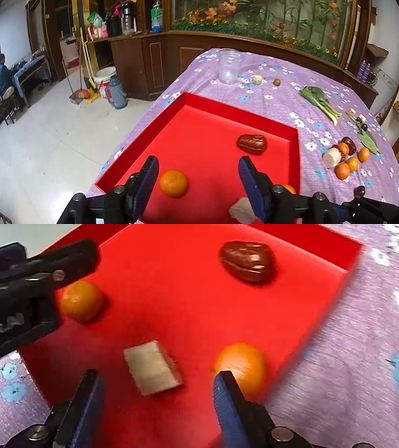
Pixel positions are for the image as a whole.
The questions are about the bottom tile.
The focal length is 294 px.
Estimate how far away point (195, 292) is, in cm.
23.3
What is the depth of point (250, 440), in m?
0.074
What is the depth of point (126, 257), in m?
0.285
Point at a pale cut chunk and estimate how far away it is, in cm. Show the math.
Position in the image: (152, 368)
Edge pixels: (143, 343), (162, 391)
Span in pixels = √((162 − 143)² + (391 − 343)²) = 52 px
Actual span ≈ 3.1 cm
Distance from the camera = focal length × actual span ÷ span in pixels = 294 × 3.1 ÷ 52 = 17.5 cm
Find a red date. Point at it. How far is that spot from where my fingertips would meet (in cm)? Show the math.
Where the fingertips would meet: at (159, 381), depth ≈ 12.9 cm
Red date: at (246, 261), depth ≈ 20.9 cm
Forward = object depth − fingertip depth = 20.9 − 12.9 = 8.0 cm
Right of the fingertips ≈ 6.6 cm
Down from the fingertips ≈ -6.5 cm
Straight-line distance = √(forward² + right² + down²) = √(8.0² + 6.6² + (-6.5)²) = 12.2 cm
